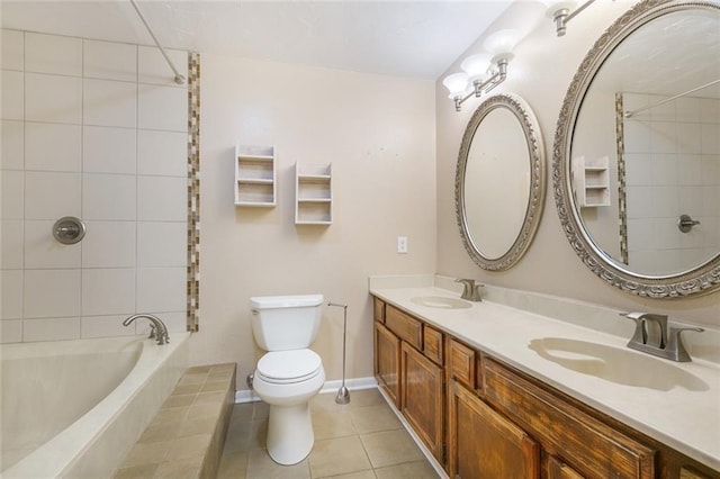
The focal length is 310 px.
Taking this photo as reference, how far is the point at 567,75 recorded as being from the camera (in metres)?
1.34

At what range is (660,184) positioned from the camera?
1.05 meters

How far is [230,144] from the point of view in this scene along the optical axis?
2127 millimetres

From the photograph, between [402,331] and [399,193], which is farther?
[399,193]

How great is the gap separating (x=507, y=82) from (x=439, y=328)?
4.56 feet

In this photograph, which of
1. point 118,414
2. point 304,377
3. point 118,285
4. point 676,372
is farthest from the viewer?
point 118,285

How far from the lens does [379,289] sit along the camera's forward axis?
2.33 meters

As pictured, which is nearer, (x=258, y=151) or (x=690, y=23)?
(x=690, y=23)

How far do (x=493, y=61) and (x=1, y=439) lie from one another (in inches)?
122

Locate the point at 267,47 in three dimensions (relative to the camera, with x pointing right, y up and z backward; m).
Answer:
(-0.62, 1.27, -2.05)

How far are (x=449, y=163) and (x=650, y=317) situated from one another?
1.59 meters

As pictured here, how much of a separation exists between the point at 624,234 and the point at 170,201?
95.3 inches

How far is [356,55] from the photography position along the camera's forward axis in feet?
7.00

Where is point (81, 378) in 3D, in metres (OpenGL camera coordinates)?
(-1.60, -0.80, -1.77)

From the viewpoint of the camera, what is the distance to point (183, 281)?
2.07 m

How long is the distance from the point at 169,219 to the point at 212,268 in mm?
420

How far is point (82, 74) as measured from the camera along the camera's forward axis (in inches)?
76.1

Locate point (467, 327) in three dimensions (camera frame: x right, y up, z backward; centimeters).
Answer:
(44, -36, -127)

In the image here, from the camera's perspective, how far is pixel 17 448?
1.55m

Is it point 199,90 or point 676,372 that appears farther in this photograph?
point 199,90

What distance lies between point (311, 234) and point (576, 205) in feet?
5.24

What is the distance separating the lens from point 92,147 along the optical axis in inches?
76.5

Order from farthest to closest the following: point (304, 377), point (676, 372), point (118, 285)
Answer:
point (118, 285)
point (304, 377)
point (676, 372)
